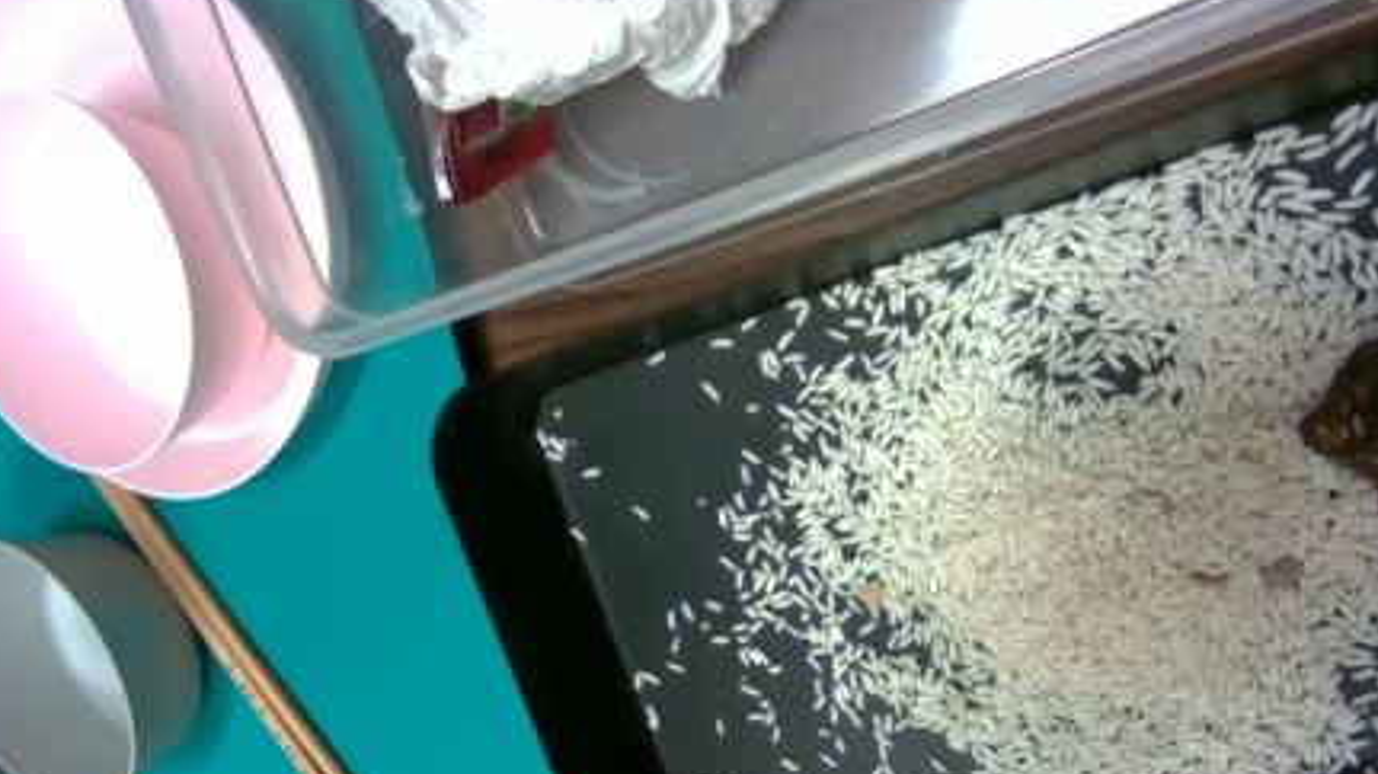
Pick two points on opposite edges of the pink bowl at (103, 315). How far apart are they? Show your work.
True size ≈ 12.4 cm
Opposite edges: (3, 96), (160, 446)
Size in pixels = √((160 − 3)² + (446 − 96)²) = 384 px
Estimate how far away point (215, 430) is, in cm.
37.3
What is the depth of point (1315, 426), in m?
0.23
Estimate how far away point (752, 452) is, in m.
0.29
